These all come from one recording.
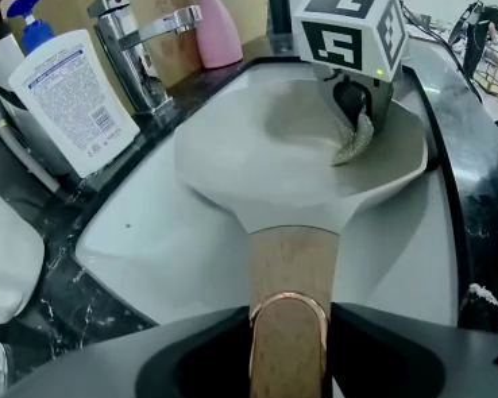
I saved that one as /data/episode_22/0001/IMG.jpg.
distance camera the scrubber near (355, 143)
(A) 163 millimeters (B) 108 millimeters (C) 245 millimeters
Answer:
(C)
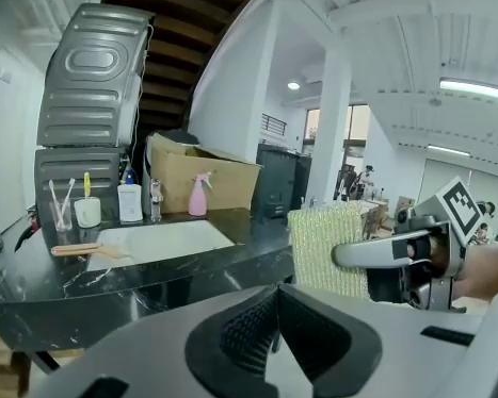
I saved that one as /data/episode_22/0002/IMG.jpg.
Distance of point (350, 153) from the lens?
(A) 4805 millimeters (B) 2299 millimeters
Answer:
(A)
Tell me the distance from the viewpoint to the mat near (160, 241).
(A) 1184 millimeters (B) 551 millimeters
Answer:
(B)
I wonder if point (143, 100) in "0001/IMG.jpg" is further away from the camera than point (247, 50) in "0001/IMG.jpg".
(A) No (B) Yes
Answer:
(A)
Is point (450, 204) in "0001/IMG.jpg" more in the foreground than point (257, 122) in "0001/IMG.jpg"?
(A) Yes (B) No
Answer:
(A)
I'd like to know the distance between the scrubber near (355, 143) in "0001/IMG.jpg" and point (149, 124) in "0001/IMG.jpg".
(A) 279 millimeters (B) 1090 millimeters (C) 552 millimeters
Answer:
(A)
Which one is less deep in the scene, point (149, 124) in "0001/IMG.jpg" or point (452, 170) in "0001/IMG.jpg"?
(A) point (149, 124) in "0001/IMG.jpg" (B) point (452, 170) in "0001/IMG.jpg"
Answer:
(B)
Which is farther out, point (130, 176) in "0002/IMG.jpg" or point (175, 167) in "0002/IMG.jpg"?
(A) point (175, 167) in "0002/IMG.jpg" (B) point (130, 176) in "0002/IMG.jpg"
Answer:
(A)
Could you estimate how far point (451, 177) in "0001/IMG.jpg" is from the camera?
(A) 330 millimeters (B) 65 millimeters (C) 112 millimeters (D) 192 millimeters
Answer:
(C)
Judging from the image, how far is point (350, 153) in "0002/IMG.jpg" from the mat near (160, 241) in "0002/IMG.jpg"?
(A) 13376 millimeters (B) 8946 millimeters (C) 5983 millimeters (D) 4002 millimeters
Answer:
(C)
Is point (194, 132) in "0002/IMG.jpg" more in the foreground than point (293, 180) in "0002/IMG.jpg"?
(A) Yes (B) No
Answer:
(B)
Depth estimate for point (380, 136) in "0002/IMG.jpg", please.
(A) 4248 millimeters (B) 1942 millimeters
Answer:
(A)
